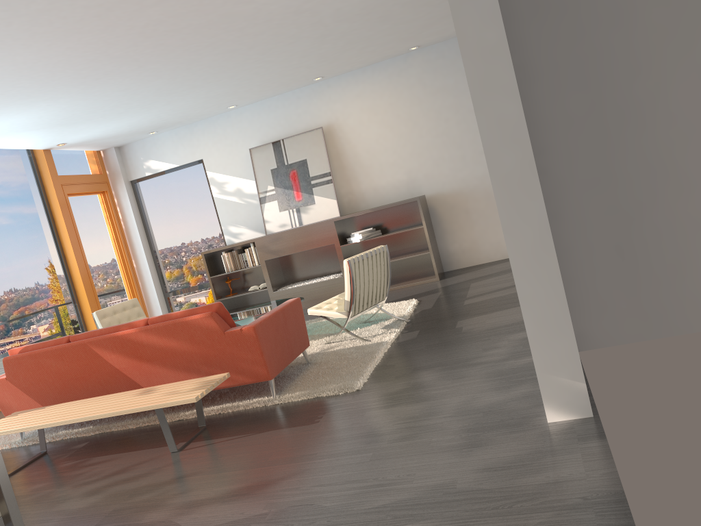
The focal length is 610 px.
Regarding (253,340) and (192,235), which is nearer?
(253,340)

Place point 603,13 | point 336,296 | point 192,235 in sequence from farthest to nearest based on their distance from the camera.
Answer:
point 192,235, point 336,296, point 603,13

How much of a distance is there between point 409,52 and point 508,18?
16.2ft

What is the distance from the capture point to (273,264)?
8827mm

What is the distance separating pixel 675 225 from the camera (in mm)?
3726

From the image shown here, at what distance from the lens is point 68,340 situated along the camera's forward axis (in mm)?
4931

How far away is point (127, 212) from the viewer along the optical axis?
9943 millimetres

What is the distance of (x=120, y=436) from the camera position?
478 cm

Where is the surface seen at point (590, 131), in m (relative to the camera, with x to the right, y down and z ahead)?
(1.49, -0.78, 3.77)

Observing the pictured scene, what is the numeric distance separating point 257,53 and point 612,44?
4.07 meters

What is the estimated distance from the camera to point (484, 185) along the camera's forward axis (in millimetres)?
8542

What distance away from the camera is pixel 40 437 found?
4.89 metres

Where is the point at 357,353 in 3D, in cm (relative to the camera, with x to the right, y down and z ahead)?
(6, 83, 525)

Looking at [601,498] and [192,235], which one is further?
[192,235]

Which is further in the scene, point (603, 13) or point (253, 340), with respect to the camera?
point (253, 340)

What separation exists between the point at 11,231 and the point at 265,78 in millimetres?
3937

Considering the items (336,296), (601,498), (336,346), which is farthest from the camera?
(336,296)

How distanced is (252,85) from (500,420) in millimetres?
6151

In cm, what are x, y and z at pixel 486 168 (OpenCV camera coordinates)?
(190, -124, 850)

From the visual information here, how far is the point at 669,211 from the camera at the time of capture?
3.72 metres

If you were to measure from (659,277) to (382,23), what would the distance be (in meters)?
4.30

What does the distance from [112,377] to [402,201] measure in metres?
4.68

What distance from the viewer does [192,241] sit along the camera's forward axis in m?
9.95
